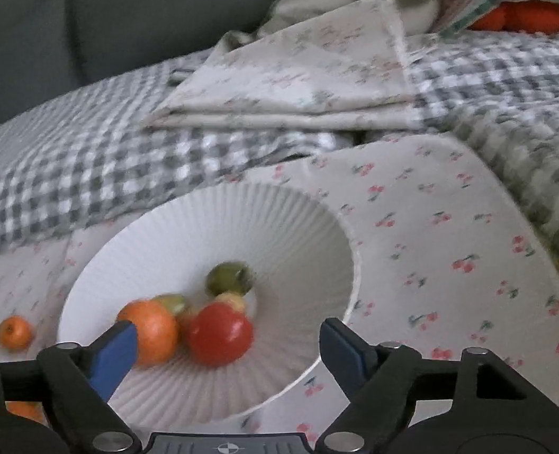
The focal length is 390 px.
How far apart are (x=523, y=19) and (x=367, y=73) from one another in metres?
0.31

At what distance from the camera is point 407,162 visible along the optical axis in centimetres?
33.9

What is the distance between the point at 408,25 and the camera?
0.46 metres

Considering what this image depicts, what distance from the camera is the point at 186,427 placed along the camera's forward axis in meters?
0.18

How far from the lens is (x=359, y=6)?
46.3 cm

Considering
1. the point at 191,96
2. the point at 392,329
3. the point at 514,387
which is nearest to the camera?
the point at 514,387

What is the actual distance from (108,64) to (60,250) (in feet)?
2.00

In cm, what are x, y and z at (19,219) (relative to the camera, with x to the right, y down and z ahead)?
(-32.8, -1.0, 42.5)

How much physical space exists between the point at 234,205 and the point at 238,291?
86 millimetres

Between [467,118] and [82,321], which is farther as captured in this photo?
[467,118]

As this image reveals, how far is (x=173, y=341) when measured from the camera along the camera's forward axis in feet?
0.77

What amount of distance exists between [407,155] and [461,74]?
6.22 inches

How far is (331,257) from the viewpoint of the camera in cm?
25.8

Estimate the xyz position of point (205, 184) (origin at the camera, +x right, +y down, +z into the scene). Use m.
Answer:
(-0.075, -0.044, 0.396)

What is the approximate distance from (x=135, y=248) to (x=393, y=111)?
280 mm

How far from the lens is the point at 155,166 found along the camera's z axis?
417 millimetres

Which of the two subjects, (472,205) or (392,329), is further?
(472,205)

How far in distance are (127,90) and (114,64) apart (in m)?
0.20

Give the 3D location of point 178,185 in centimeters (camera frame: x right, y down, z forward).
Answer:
(-10.5, -4.4, 40.2)

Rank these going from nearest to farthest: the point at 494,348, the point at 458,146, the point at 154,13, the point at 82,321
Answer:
the point at 494,348 → the point at 82,321 → the point at 458,146 → the point at 154,13

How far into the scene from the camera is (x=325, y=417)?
20.7 cm

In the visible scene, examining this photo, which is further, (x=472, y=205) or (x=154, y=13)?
(x=154, y=13)

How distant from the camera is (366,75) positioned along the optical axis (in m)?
0.42
